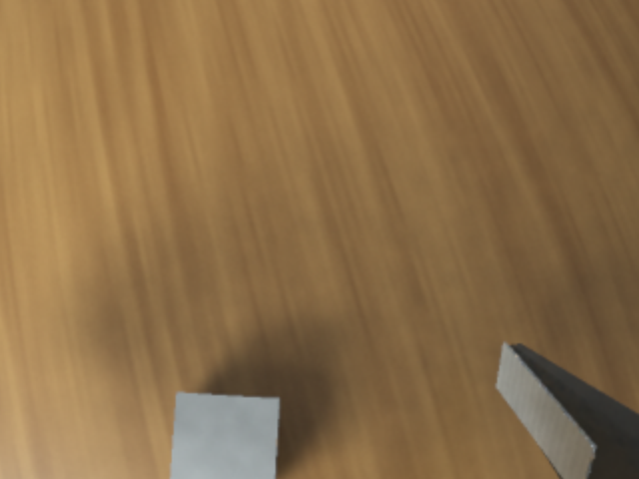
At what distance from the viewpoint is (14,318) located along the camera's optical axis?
0.148 metres

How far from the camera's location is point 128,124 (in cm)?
16.4

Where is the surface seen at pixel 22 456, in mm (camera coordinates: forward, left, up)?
(139, 70, -54)

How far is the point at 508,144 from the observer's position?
0.551ft

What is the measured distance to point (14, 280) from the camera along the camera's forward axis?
15.0cm

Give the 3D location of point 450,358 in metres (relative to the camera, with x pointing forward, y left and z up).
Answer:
(0.152, -0.031, -0.029)

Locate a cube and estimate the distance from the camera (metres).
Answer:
(224, 446), 0.124 metres

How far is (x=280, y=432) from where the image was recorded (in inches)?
5.71

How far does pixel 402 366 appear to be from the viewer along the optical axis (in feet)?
0.494

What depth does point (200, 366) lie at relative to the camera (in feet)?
0.486

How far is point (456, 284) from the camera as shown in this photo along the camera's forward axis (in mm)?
157
